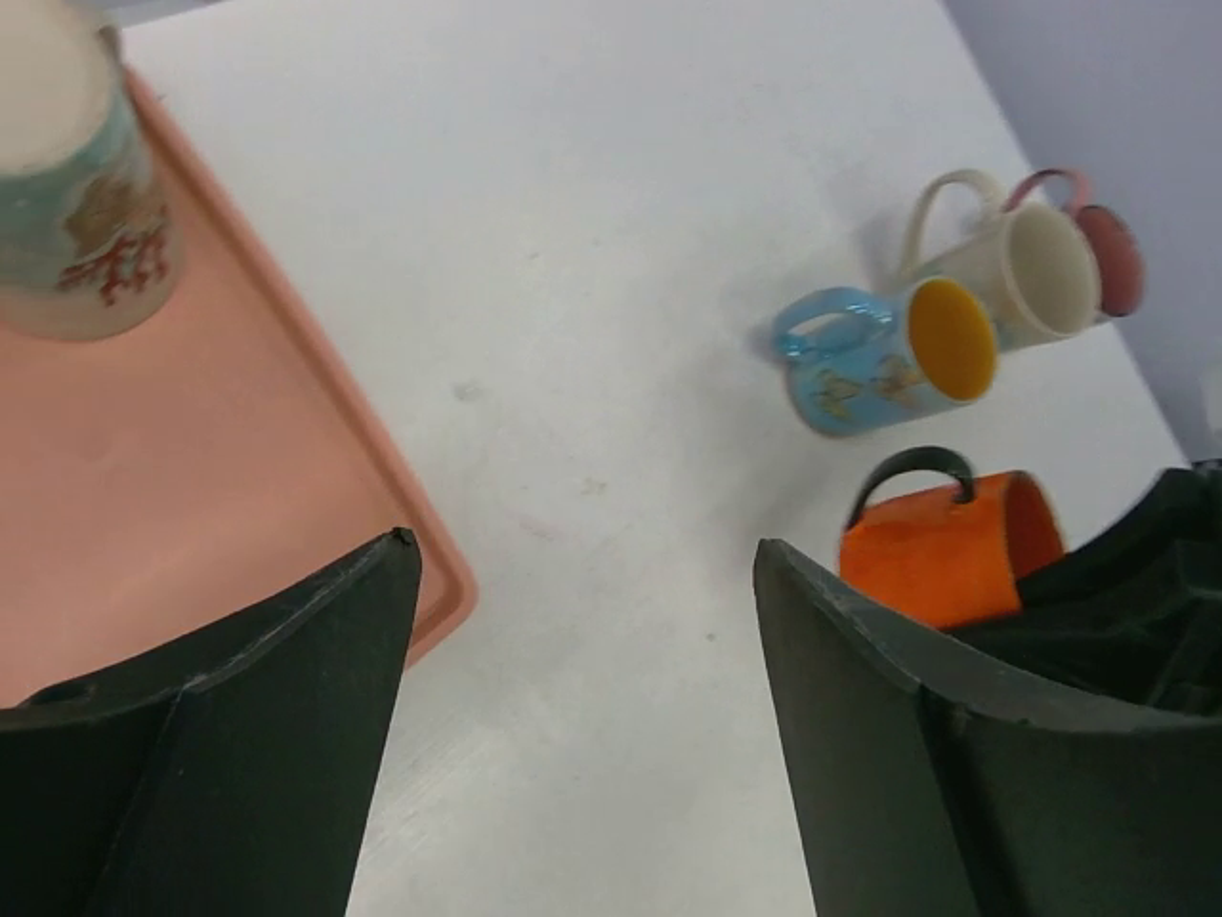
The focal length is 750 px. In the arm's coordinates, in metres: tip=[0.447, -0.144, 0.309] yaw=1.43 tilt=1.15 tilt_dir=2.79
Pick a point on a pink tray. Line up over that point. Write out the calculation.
Pink tray: pixel (197, 457)
Going straight down, the gripper lands at: (369, 600)
Gap right in the image: about -0.090 m
Gap up in the image: about 0.066 m
Image right, in the arm's axes = (cos(yaw), sin(yaw)) = (cos(1.43), sin(1.43)) = (0.140, 0.990)
Image up, in the arm's axes = (-sin(yaw), cos(yaw)) = (-0.990, 0.140)
Move = gap right * image right + gap up * image up = -0.090 * (0.140, 0.990) + 0.066 * (-0.990, 0.140) = (-0.078, -0.080) m
Target = tip + move = (0.447, -0.144) + (-0.078, -0.080) = (0.369, -0.224) m
Length of the move = sqrt((-0.078)^2 + (-0.080)^2) = 0.112 m
Lined up to begin with (within 0.02 m)? 0.112 >= 0.02, so no
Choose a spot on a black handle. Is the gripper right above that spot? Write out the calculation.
Black handle: pixel (923, 457)
Going straight down, the gripper lands at: (369, 600)
Gap right in the image: about 0.202 m
Gap up in the image: about 0.062 m
Image right, in the arm's axes = (cos(yaw), sin(yaw)) = (cos(1.43), sin(1.43)) = (0.140, 0.990)
Image up, in the arm's axes = (-sin(yaw), cos(yaw)) = (-0.990, 0.140)
Move = gap right * image right + gap up * image up = 0.202 * (0.140, 0.990) + 0.062 * (-0.990, 0.140) = (-0.033, 0.209) m
Target = tip + move = (0.447, -0.144) + (-0.033, 0.209) = (0.414, 0.065) m
Length of the move = sqrt((-0.033)^2 + 0.209^2) = 0.212 m
Lined up (within 0.02 m)? 0.212 >= 0.02, so no
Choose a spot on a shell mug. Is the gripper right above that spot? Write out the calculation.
Shell mug: pixel (884, 362)
Going straight down, the gripper lands at: (369, 600)
Gap right in the image: about 0.285 m
Gap up in the image: about 0.153 m
Image right, in the arm's axes = (cos(yaw), sin(yaw)) = (cos(1.43), sin(1.43)) = (0.140, 0.990)
Image up, in the arm's axes = (-sin(yaw), cos(yaw)) = (-0.990, 0.140)
Move = gap right * image right + gap up * image up = 0.285 * (0.140, 0.990) + 0.153 * (-0.990, 0.140) = (-0.112, 0.304) m
Target = tip + move = (0.447, -0.144) + (-0.112, 0.304) = (0.335, 0.160) m
Length of the move = sqrt((-0.112)^2 + 0.304^2) = 0.324 m
Lined up (within 0.02 m)? 0.324 >= 0.02, so no
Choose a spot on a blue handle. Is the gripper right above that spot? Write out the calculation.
Blue handle: pixel (871, 314)
Going straight down, the gripper lands at: (369, 600)
Gap right in the image: about 0.271 m
Gap up in the image: about 0.179 m
Image right, in the arm's axes = (cos(yaw), sin(yaw)) = (cos(1.43), sin(1.43)) = (0.140, 0.990)
Image up, in the arm's axes = (-sin(yaw), cos(yaw)) = (-0.990, 0.140)
Move = gap right * image right + gap up * image up = 0.271 * (0.140, 0.990) + 0.179 * (-0.990, 0.140) = (-0.139, 0.293) m
Target = tip + move = (0.447, -0.144) + (-0.139, 0.293) = (0.308, 0.149) m
Length of the move = sqrt((-0.139)^2 + 0.293^2) = 0.324 m
Lined up (within 0.02 m)? 0.324 >= 0.02, so no
